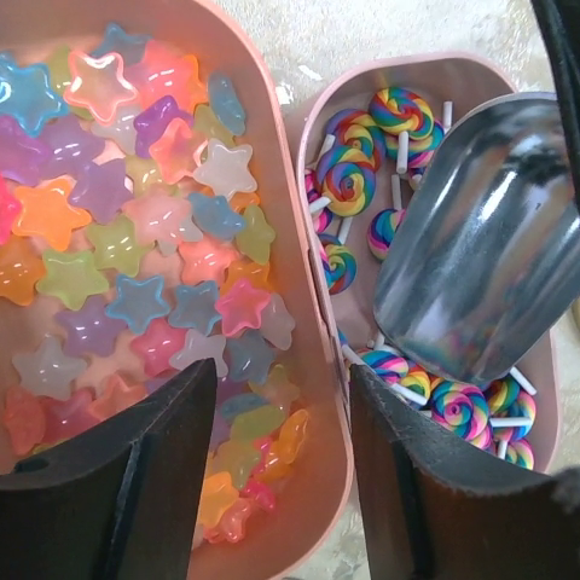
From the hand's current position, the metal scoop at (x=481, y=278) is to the right.
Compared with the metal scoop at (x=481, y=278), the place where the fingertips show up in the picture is lower.
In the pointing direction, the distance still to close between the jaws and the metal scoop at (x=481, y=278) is 2.1cm.
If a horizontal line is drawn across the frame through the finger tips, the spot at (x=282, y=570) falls below it.
